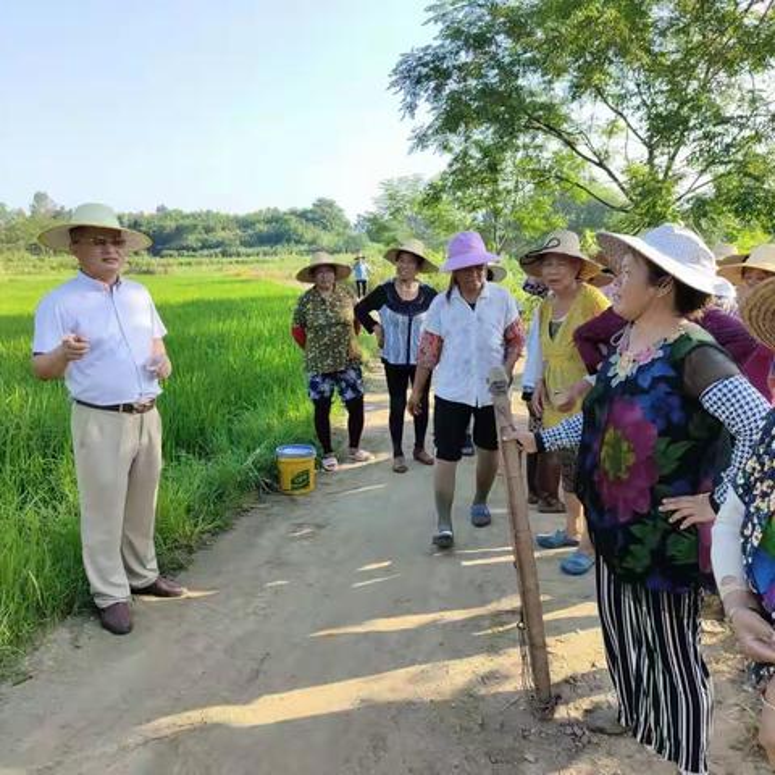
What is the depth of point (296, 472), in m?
4.86
